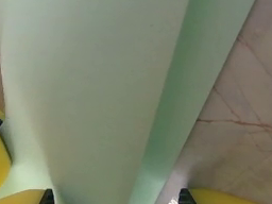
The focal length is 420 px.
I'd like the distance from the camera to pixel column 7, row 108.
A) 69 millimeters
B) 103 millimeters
B) 103 millimeters
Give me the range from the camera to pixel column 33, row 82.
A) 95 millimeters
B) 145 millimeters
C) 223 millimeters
A) 95 millimeters
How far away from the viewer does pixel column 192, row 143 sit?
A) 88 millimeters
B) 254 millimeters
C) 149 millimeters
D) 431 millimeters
A) 88 millimeters
